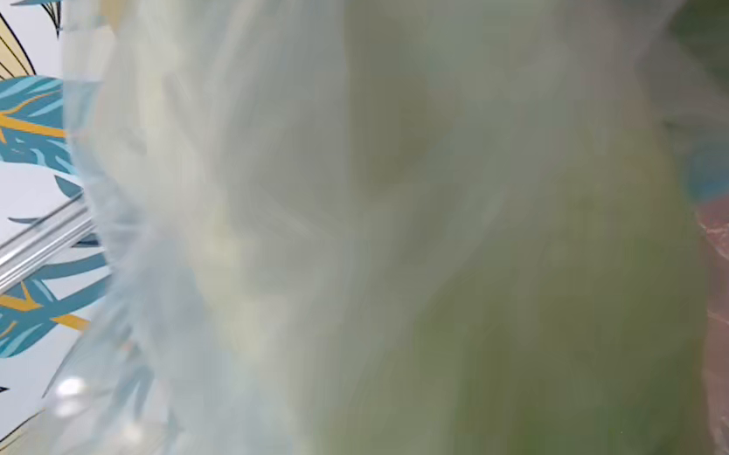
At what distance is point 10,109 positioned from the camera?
0.666 m

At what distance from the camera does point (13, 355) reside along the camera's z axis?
0.839 m

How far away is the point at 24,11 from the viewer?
1.908 feet

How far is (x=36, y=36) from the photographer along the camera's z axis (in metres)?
0.608

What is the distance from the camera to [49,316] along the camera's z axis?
2.784 feet

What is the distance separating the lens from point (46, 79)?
25.98 inches

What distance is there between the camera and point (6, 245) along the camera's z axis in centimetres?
84.9

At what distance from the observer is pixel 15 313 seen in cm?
85.2
